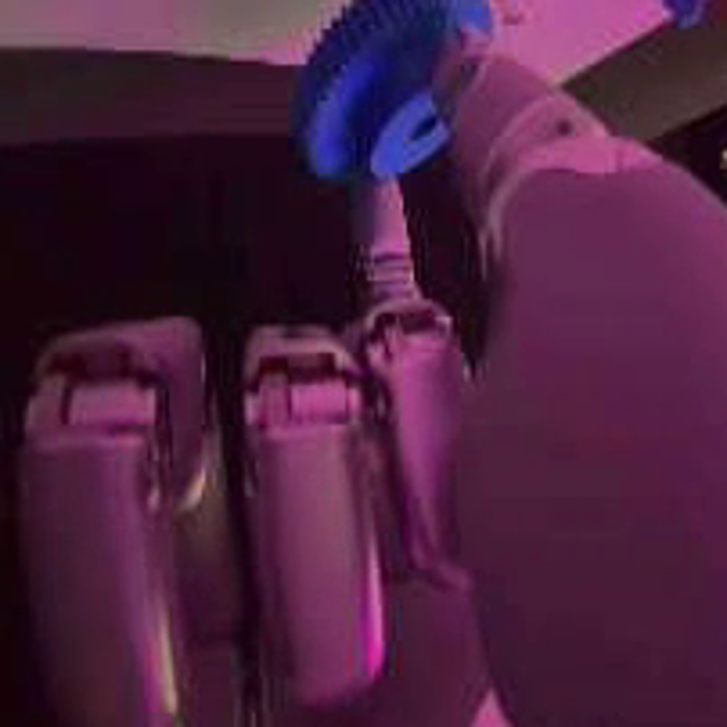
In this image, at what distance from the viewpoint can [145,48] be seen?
0.484ft

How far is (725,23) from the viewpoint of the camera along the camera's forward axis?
22.8 cm

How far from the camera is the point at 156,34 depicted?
0.468 ft

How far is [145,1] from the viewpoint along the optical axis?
0.126 meters

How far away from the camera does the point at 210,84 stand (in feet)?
0.618

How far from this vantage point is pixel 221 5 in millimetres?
139

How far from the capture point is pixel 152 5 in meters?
0.129

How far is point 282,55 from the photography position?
0.179 metres

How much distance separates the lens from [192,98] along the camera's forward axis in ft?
0.640
